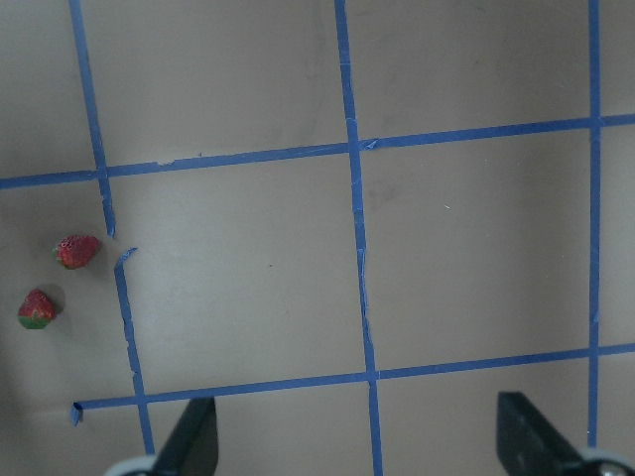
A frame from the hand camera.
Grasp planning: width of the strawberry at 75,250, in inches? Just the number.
1.2

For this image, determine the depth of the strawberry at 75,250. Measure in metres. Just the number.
0.433

